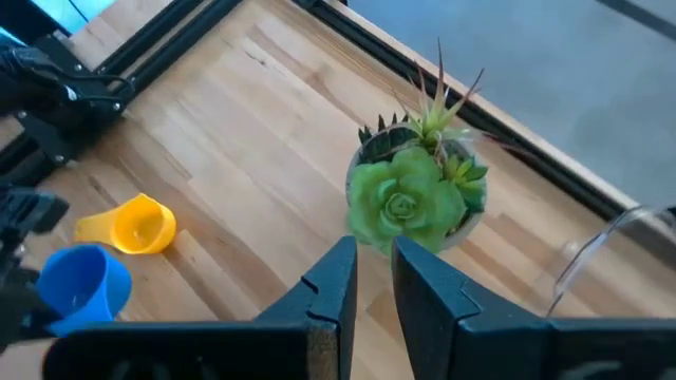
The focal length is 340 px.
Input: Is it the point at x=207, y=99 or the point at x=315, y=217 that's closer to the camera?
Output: Looks like the point at x=315, y=217.
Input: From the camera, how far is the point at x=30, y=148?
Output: Roughly 508 mm from the viewpoint.
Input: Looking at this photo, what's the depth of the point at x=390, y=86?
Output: It's about 494 mm away.
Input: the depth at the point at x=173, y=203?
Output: The point at x=173, y=203 sits about 476 mm away.
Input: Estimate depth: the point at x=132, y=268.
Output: That's 455 mm.
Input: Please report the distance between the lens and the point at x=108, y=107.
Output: The depth is 501 mm.
